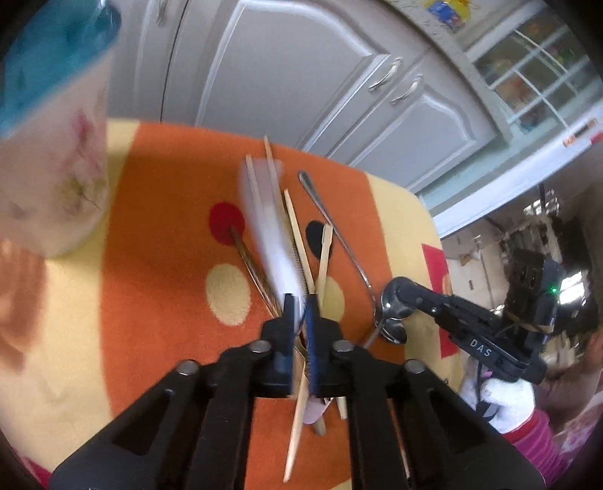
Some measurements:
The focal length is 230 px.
Along the camera's viewing axis, the cabinets at (286, 75) are 37.2 centimeters out.
distance from point (459, 290) to the cabinets at (286, 75) is roughly 166.3 centimeters
The camera's distance to point (396, 148) comes out to 59.5 centimeters.
The real-world distance between point (396, 148) and point (133, 371) is approximately 72.7 centimeters.
The distance from point (135, 107) to point (324, 287) is 54.6 centimeters.
The 3D distance between point (144, 159) and point (246, 333) comes to 15.9 centimeters.
Point (144, 159) sits 15.1 centimeters from the camera.
